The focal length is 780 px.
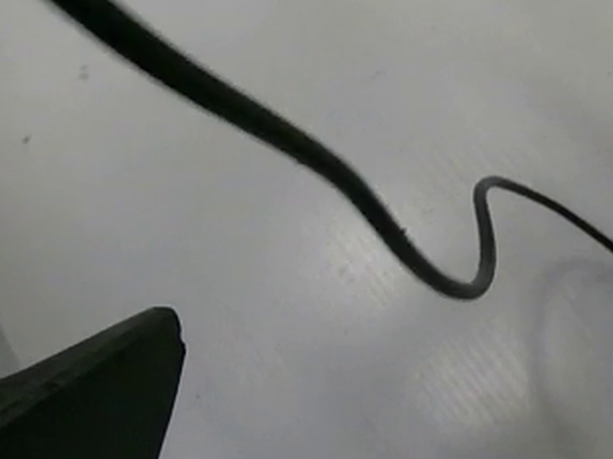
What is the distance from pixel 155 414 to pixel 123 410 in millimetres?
14

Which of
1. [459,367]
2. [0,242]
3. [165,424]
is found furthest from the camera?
[0,242]

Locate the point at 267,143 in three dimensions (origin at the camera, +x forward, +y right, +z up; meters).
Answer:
(0.323, -0.015, 0.035)

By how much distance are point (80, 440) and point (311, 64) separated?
0.805 feet

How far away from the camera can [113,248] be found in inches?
12.80

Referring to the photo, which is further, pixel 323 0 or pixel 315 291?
pixel 323 0

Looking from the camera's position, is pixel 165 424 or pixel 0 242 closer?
pixel 165 424

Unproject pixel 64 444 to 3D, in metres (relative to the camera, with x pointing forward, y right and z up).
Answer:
(0.109, -0.032, -0.029)

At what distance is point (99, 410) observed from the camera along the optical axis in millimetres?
119

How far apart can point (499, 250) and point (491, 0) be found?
116mm

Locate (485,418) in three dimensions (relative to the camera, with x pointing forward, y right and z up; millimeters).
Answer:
(247, 58, -62)

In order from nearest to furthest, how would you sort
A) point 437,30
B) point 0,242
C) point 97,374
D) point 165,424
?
point 97,374, point 165,424, point 437,30, point 0,242

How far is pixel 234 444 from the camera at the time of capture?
0.272m

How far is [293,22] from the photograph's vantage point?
34.9cm

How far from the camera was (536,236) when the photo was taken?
0.269 meters

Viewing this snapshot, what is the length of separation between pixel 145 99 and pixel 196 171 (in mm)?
49

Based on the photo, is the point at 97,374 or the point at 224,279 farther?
the point at 224,279

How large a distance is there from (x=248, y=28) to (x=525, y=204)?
0.507 feet

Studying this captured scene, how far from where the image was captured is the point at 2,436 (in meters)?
0.094

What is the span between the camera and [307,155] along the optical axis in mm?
314

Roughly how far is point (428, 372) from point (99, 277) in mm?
139

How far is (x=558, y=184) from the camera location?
0.902 ft

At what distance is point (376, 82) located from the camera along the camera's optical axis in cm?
32.0
